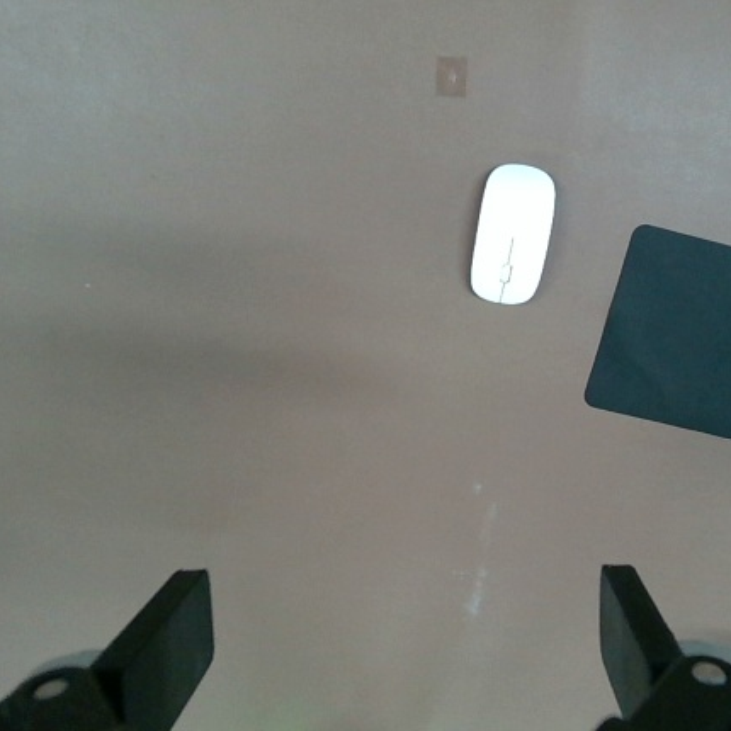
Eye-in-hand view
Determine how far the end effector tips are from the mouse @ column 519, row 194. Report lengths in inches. 16.1
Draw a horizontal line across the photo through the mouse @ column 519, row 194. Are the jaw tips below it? yes
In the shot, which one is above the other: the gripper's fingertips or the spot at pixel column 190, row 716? the gripper's fingertips
